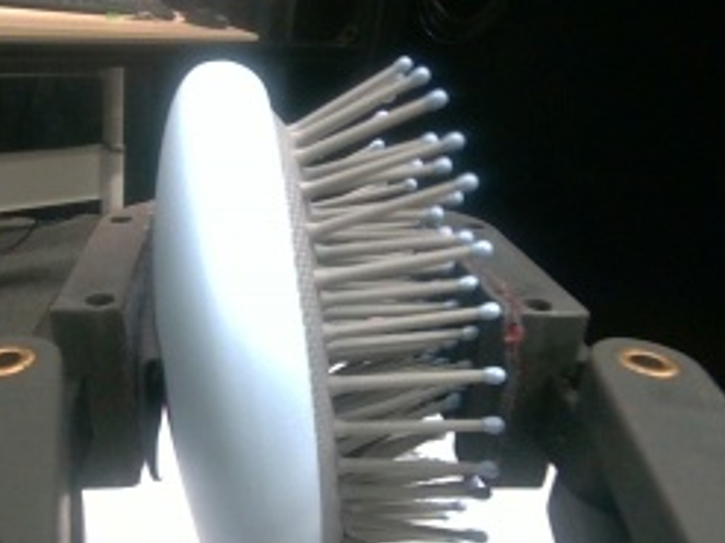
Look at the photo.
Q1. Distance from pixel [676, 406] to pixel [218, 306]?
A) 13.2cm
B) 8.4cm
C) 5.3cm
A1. C)

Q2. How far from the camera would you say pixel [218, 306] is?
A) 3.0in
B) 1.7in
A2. A)

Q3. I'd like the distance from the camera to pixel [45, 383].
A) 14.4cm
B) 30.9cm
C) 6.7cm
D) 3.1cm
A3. C)

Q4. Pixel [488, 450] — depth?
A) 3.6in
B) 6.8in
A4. A)

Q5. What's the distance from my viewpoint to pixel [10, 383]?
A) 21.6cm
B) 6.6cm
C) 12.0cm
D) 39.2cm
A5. B)

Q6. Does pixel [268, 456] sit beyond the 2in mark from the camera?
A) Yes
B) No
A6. A)

